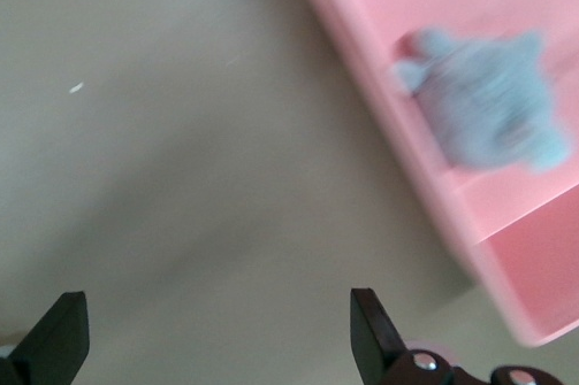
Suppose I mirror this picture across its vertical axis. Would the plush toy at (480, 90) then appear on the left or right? left
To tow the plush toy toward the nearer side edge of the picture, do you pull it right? yes
